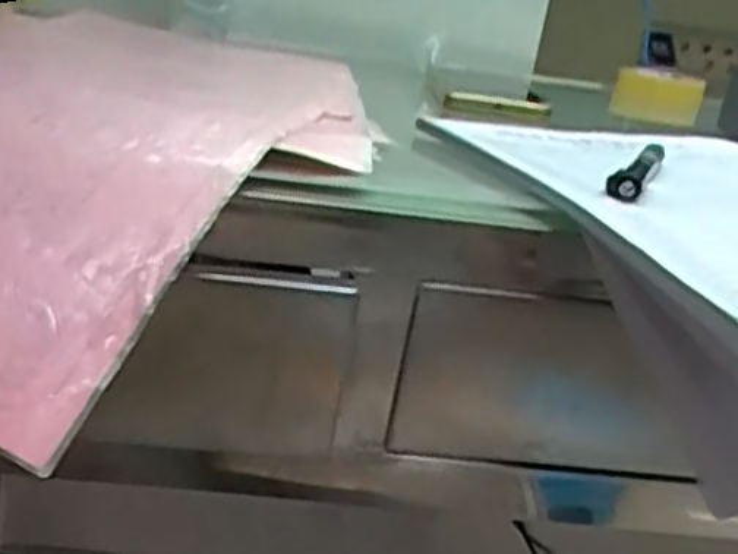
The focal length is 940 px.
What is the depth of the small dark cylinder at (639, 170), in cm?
46.8
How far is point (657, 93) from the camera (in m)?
1.00
